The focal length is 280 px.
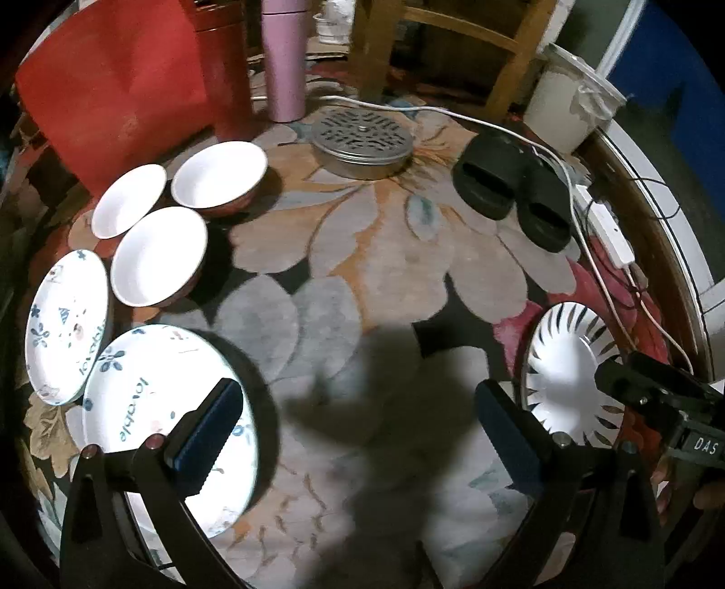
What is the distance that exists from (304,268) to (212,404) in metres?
0.198

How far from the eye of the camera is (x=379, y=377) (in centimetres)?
23.7

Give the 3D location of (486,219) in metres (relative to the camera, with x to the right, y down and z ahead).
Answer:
(0.166, -0.110, 0.333)

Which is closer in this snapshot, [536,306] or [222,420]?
[222,420]

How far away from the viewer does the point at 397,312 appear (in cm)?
26.3

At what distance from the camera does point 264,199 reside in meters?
0.298

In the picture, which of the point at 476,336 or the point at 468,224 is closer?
the point at 476,336

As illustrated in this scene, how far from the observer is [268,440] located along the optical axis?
8.01 inches

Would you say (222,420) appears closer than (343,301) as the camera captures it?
Yes

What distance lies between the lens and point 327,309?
0.838ft

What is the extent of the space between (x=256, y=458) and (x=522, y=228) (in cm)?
40.6

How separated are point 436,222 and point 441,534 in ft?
1.103

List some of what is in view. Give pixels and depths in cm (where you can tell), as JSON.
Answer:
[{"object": "pierced lid", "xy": [362, 140], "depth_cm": 31.0}, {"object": "pink bottle", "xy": [283, 63]}]

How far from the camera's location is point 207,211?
23.7cm

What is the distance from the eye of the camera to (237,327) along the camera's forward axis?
23.8 cm

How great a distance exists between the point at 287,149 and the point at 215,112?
0.404 feet

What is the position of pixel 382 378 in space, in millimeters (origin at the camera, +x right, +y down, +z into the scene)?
(18, 67, 237)

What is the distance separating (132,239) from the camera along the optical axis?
0.687ft
